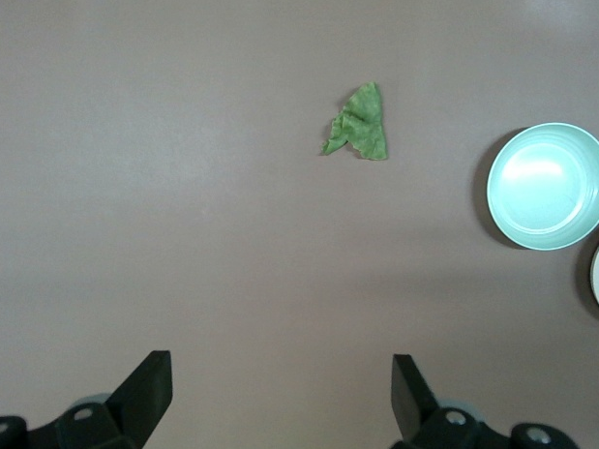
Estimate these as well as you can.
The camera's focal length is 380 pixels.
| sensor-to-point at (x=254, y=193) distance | 60.5 cm |
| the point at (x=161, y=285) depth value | 62.1 cm |
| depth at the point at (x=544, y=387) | 63.6 cm |
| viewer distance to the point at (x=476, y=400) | 63.8 cm |
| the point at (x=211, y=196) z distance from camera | 60.6 cm |
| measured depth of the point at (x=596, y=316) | 62.3 cm |
